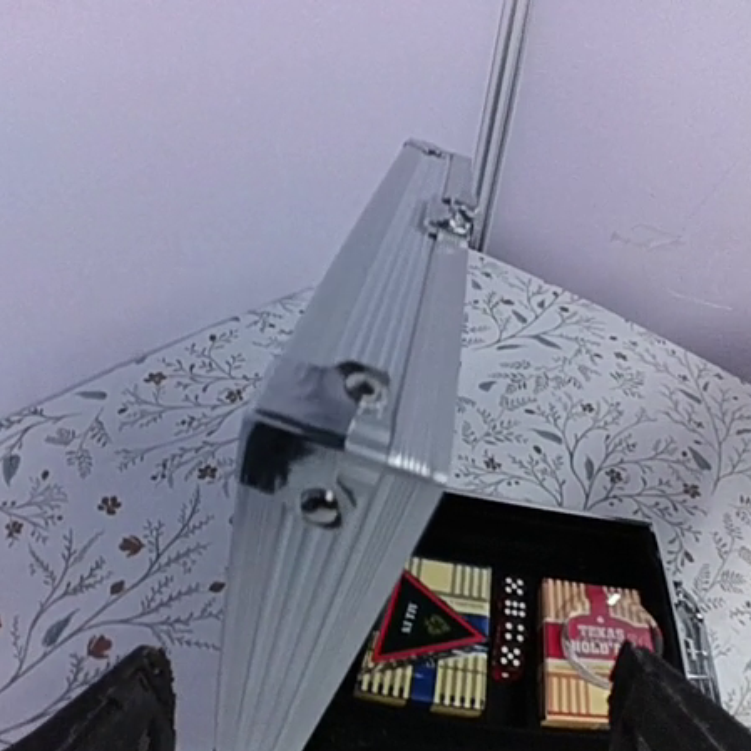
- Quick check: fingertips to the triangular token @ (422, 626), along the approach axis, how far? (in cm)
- ~13.3cm.
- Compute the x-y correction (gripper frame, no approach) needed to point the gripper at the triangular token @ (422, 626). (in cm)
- 1.6cm right, 13.6cm down.
